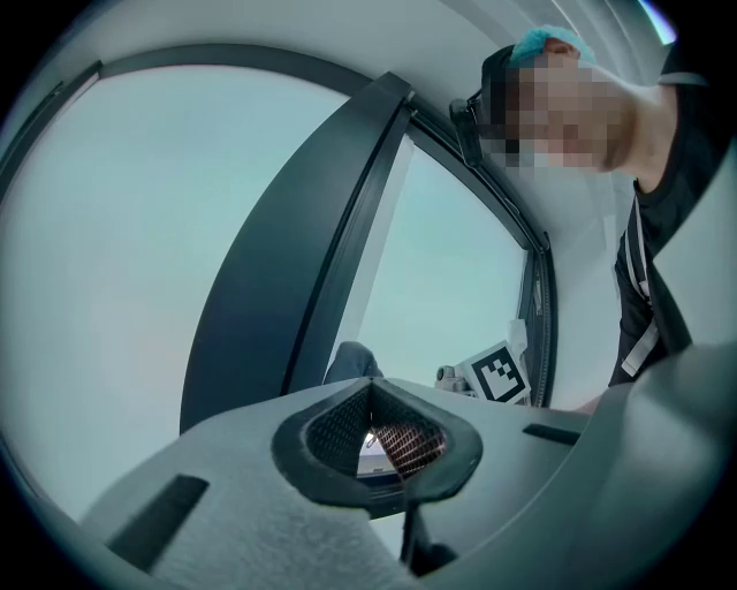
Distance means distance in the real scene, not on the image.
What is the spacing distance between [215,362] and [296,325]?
2.91 inches

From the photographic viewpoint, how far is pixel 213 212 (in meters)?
0.25

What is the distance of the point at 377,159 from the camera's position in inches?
8.99

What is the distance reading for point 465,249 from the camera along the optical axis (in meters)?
0.49

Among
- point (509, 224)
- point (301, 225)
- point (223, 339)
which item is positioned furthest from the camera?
point (509, 224)

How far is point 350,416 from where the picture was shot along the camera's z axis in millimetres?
80

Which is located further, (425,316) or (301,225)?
(425,316)

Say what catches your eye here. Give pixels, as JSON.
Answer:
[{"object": "cloth", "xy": [351, 360]}]

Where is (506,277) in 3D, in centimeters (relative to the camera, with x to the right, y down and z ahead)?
(54.0, -6.2, 57.9)

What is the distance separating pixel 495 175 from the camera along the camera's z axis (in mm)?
399

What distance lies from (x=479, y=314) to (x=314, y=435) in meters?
0.60

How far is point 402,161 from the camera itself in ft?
1.33

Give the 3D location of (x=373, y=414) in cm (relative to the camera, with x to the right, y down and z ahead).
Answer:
(0.3, 7.6, 9.5)

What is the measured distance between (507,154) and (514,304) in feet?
1.89

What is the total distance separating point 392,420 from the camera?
81mm

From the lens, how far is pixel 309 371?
15.6 centimetres

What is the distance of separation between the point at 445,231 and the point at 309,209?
427mm
